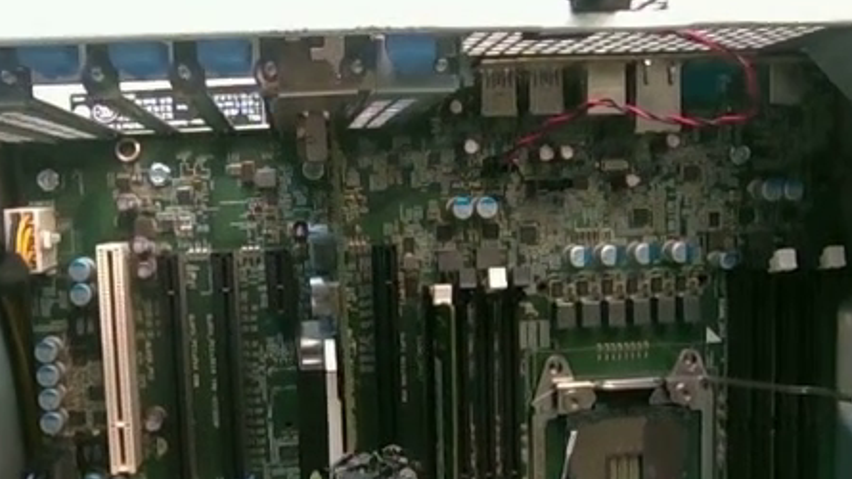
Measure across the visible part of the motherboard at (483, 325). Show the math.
True size ≈ 27.4 cm
Opposite edges: (37, 340), (732, 318)
Size in the image = √((732 - 37)² + (340 - 318)²) = 695 px
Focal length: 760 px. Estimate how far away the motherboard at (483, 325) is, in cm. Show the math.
Depth = focal length · true size / size in the image = 760 · 27.4 / 695 = 30.0 cm
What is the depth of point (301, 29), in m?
0.139
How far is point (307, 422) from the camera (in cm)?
22.8
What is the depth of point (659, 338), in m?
0.303
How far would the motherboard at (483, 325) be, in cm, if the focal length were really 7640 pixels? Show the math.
Depth = focal length · true size / size in the image = 7640 · 27.4 / 695 = 301.2 cm
